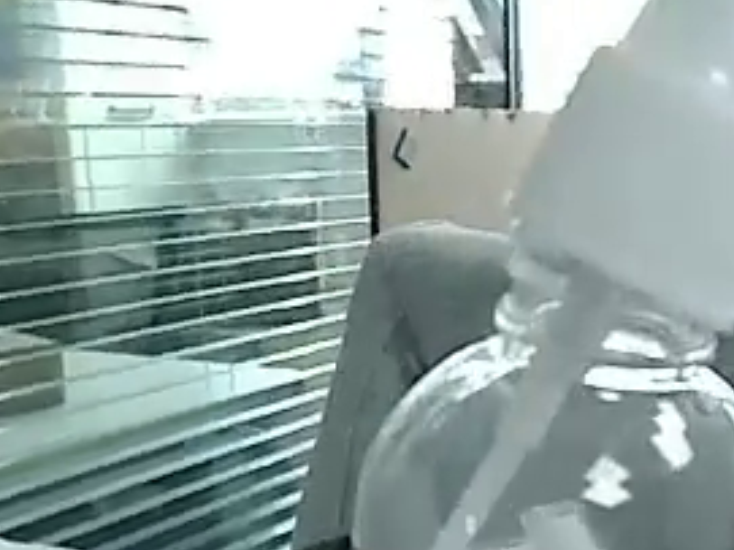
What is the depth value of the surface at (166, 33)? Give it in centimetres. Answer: 130.4 cm
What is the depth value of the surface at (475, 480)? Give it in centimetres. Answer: 11.7 cm
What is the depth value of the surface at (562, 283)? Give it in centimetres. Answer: 10.7 cm
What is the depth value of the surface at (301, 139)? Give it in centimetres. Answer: 143.1 cm
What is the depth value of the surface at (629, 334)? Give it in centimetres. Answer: 11.0 cm
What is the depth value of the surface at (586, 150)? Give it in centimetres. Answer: 9.9 cm
